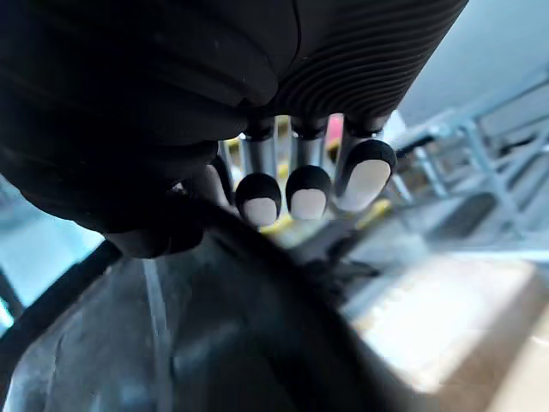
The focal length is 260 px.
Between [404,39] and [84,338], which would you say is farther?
[84,338]

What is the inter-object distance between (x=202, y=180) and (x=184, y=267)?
0.117 feet

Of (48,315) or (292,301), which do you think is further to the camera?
(48,315)

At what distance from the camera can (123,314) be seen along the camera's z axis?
0.104m

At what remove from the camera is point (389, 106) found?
0.289 ft

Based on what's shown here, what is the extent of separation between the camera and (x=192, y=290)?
0.089 meters

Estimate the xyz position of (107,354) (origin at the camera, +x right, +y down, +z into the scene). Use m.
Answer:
(-0.065, 0.056, 0.103)

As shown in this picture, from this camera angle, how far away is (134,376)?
92 mm

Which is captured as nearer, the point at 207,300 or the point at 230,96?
the point at 230,96

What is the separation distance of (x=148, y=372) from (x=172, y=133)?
0.267 feet

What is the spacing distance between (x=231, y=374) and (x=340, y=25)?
0.099m

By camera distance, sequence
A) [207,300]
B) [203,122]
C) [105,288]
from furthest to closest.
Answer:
[105,288]
[207,300]
[203,122]

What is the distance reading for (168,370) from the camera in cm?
8.5

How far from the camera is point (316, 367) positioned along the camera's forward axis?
0.266 feet

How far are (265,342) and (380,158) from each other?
79mm

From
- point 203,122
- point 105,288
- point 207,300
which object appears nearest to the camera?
point 203,122

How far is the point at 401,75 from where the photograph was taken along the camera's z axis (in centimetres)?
7.5

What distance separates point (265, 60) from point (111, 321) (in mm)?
112

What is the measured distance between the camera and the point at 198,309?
0.086 metres

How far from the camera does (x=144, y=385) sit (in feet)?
0.290

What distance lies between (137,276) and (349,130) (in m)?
0.105

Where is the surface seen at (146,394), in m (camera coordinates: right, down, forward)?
(-0.042, 0.060, 0.087)

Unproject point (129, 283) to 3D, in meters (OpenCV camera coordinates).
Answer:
(-0.060, 0.029, 0.110)
